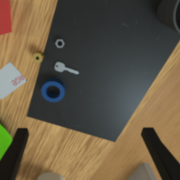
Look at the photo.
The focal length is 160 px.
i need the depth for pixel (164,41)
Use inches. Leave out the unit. 12.8
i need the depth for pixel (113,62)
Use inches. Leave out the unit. 13.3
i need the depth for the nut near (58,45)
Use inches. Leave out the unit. 12.0
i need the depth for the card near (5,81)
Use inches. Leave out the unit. 13.3
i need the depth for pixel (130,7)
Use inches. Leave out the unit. 11.5
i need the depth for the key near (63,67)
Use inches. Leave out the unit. 13.0
